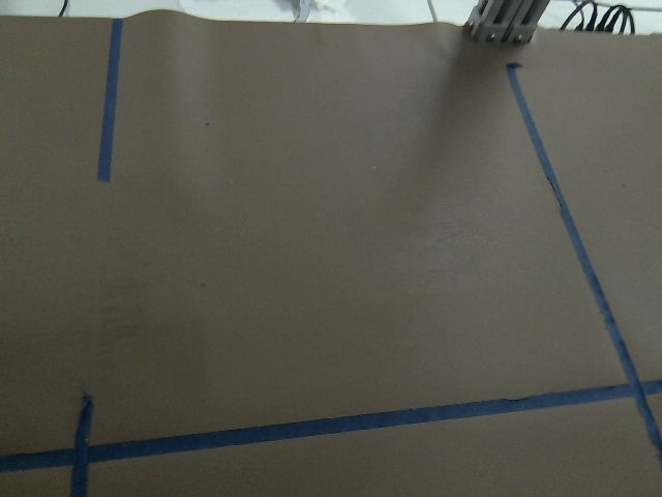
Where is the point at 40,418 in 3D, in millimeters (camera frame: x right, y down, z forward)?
(-188, 108, 309)

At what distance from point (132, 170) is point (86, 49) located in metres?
0.145

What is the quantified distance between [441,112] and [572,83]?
0.164m

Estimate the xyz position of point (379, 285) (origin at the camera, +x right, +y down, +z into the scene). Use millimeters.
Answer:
(38, 27, 382)

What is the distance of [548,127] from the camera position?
1.580ft

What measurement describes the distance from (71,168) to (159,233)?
95 millimetres

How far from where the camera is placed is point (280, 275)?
0.375 metres

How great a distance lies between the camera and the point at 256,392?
1.096 ft

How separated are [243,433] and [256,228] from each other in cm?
15.6

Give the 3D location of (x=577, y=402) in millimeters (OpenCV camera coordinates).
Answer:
(185, 114, 361)

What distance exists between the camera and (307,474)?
0.316 meters

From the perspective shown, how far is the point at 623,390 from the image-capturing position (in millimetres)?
370

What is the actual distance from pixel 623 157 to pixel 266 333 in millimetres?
392

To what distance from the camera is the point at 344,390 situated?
0.343 meters

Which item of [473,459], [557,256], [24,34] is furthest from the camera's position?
[24,34]

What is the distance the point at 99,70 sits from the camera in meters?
0.438

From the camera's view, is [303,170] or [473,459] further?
[303,170]

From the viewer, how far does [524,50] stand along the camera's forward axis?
52.7 cm

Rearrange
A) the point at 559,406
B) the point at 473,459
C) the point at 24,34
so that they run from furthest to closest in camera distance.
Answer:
the point at 24,34 > the point at 559,406 > the point at 473,459

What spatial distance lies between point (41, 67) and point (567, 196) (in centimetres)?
49.3

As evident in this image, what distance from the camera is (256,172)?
413 mm

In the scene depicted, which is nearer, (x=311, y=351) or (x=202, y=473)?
(x=202, y=473)
